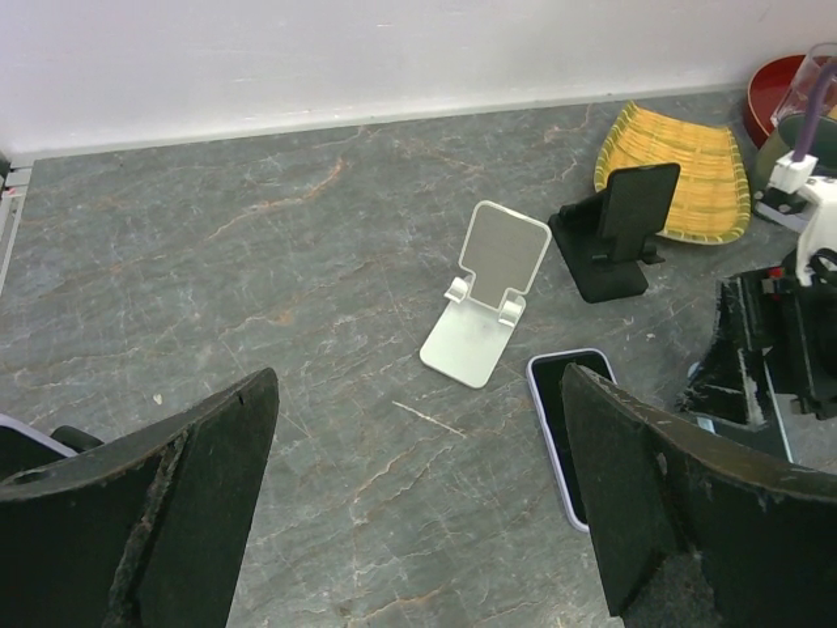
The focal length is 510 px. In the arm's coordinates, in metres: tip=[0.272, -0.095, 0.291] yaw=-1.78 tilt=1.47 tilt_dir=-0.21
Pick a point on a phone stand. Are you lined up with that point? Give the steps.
Phone stand: pixel (506, 242)
Going straight down, the gripper lands at: (406, 551)
Error right in the picture ≈ 0.074 m
Error up in the picture ≈ 0.213 m
Picture right, in the arm's axes = (cos(yaw), sin(yaw)) = (cos(-1.78), sin(-1.78)) = (-0.208, -0.978)
Picture up, in the arm's axes = (-sin(yaw), cos(yaw)) = (0.978, -0.208)
Move = error right × picture right + error up × picture up = 0.074 × (-0.208, -0.978) + 0.213 × (0.978, -0.208) = (0.193, -0.117) m
Goal = tip + move = (0.272, -0.095) + (0.193, -0.117) = (0.465, -0.212) m
Distance to move = √(0.193² + (-0.117)²) = 0.226 m
Lined up (within 0.02 m)? 0.226 ≥ 0.02, so no
